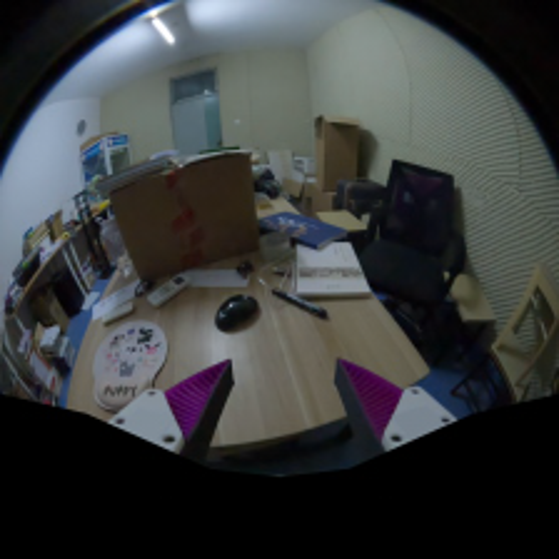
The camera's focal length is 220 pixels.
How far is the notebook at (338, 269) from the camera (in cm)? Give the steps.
Physical span ≈ 16.9 cm
Opposite edges: (298, 269), (360, 269)
Span in the image = 360 − 298 = 62 px
Depth = focal length × physical span / span in the image = 220 × 16.9 / 62 = 60.0 cm
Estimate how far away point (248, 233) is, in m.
0.665
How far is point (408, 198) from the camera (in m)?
1.153
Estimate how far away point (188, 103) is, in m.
2.556
